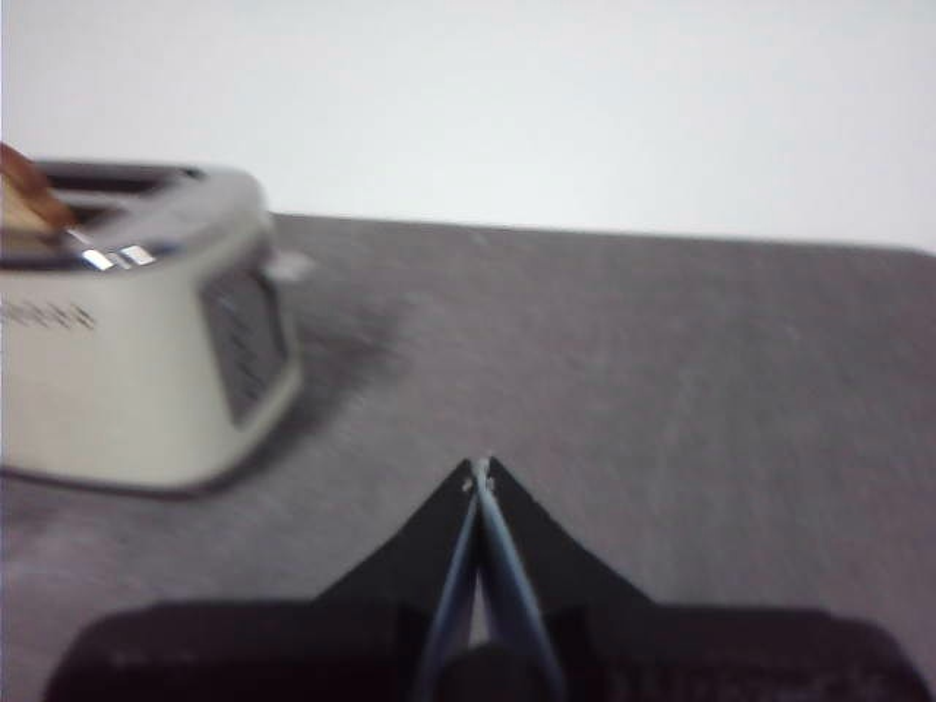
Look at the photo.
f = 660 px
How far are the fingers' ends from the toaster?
30.2 cm
